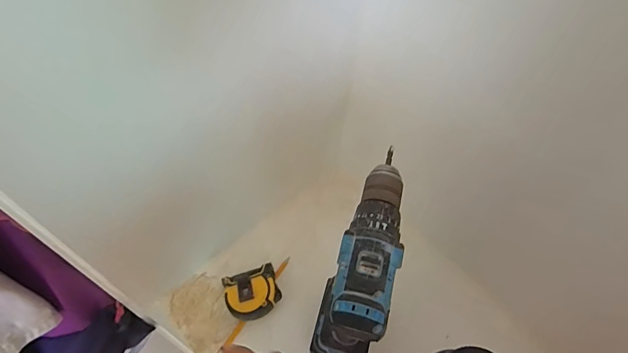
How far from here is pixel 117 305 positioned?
0.53 m

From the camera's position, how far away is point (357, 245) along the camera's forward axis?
1.155ft

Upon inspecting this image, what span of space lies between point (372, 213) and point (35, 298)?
1.369 feet

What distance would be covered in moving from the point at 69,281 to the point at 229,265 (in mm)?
217

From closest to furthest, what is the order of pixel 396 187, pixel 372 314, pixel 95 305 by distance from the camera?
1. pixel 372 314
2. pixel 396 187
3. pixel 95 305

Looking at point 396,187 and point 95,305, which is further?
point 95,305

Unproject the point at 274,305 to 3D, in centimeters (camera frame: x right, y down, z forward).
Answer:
(-5.8, 18.9, 56.2)

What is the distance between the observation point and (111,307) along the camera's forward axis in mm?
531

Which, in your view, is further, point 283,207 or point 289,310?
point 283,207

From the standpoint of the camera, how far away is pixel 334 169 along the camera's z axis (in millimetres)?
674

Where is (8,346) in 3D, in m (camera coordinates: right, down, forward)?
(-0.345, 0.192, 0.433)

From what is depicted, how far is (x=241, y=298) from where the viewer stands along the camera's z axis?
54.8 centimetres

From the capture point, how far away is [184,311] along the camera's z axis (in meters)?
0.57

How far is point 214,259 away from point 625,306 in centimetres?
55.3

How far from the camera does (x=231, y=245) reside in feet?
2.03

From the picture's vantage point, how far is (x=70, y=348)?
21.65 inches

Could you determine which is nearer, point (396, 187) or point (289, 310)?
point (396, 187)

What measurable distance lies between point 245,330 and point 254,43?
0.40 metres

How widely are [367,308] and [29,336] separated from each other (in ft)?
1.33

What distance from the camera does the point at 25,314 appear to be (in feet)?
1.48

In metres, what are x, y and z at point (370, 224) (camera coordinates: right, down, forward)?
(0.054, 0.046, 0.364)

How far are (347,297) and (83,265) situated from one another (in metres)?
0.29

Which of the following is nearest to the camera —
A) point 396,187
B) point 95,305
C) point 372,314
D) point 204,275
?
point 372,314
